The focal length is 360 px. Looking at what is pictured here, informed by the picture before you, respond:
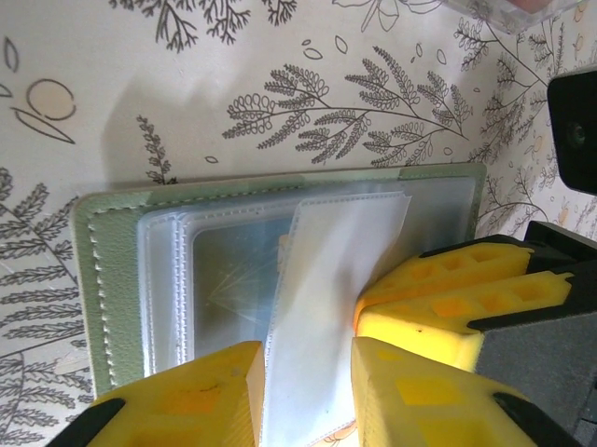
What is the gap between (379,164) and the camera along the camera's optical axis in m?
0.126

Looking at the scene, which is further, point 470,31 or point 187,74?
point 470,31

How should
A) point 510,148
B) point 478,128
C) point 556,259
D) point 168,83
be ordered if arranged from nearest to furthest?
point 168,83 < point 556,259 < point 478,128 < point 510,148

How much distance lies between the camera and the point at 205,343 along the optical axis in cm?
10.1

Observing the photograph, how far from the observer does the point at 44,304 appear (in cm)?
7.6

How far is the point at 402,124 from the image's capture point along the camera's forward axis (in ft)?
0.414

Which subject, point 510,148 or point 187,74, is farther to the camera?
point 510,148

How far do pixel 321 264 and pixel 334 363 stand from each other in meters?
0.045

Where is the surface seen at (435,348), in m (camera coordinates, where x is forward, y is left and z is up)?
(0.100, -0.037, -0.035)

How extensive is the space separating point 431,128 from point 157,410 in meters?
0.125

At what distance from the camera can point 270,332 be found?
11.3 centimetres

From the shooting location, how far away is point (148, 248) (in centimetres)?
8.4

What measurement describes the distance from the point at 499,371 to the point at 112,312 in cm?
9.9

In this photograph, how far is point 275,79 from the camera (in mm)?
93

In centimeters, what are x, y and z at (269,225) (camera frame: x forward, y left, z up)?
(10.1, 0.9, 0.0)

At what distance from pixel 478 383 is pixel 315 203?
0.202ft

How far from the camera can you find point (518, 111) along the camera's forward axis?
6.81 inches
